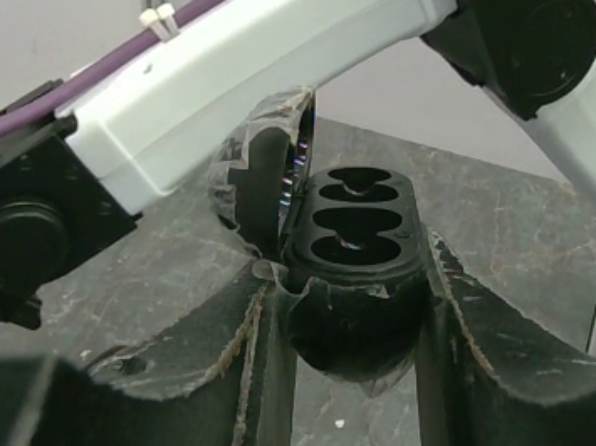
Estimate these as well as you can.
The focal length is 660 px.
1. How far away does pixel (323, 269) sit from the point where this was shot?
Around 11.8 cm.
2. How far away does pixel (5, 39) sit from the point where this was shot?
Around 83.0 cm.
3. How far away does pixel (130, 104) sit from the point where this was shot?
Around 27.5 cm.
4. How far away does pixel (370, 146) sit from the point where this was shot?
Around 85.4 cm.
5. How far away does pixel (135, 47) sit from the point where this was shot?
Around 29.2 cm.
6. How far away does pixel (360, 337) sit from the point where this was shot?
Around 8.9 cm.
